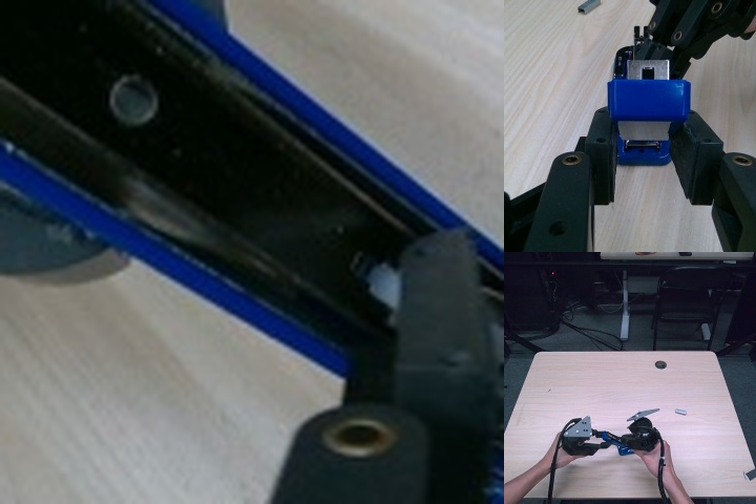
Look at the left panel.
Depth reading at the metal channel @ [120, 123], in mm? Leave out the unit. 96
Check which of the spot at pixel [249, 403] and the spot at pixel [316, 127] is farther from the camera. spot at pixel [249, 403]
So how far is the metal channel @ [120, 123] from the spot at pixel [316, 127], in mm? Leave out the unit. 22
Which one is less deep in the scene, the spot at pixel [450, 123] or the spot at pixel [41, 234]? spot at pixel [41, 234]
If I'm looking through this camera, how far away is the spot at pixel [17, 179], in mm? Leave out the unit. 92
